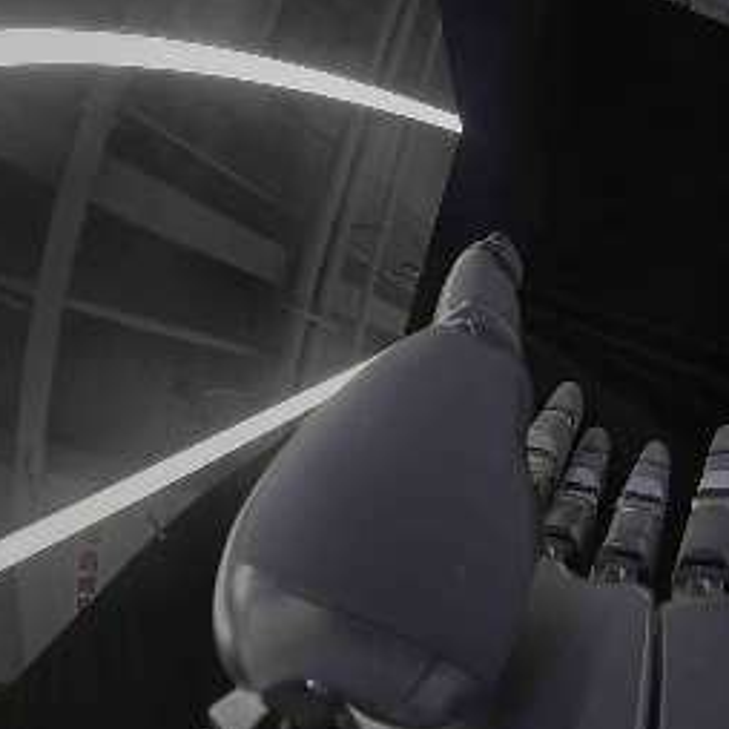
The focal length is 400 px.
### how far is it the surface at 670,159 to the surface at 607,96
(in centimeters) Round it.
31 cm

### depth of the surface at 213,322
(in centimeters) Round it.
241 cm

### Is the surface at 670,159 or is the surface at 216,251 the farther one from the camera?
The surface at 216,251

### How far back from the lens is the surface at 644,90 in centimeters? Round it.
95 cm

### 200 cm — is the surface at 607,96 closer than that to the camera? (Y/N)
Y

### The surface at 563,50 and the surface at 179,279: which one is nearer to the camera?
The surface at 563,50

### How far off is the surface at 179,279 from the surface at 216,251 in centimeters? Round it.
27 cm

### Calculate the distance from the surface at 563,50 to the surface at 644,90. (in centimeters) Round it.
32 cm

